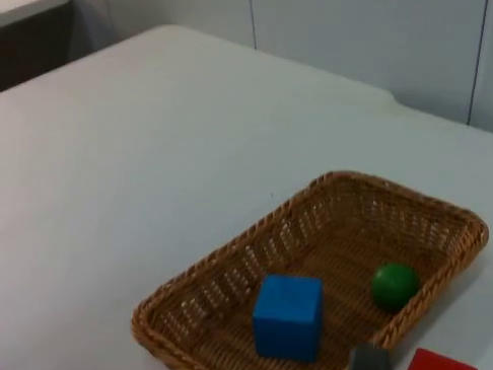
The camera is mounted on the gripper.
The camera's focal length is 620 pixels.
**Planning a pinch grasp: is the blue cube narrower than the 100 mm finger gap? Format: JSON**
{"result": true}

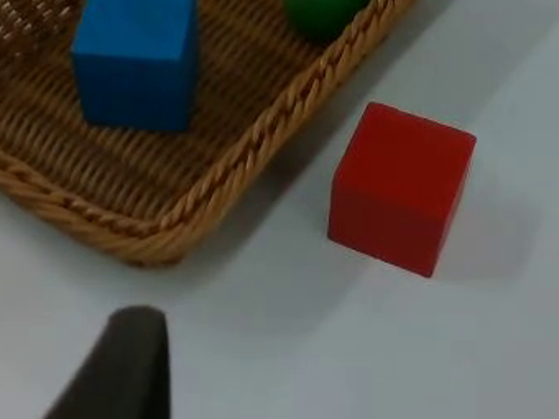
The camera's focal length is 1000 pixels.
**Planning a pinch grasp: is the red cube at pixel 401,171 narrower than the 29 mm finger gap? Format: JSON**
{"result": false}

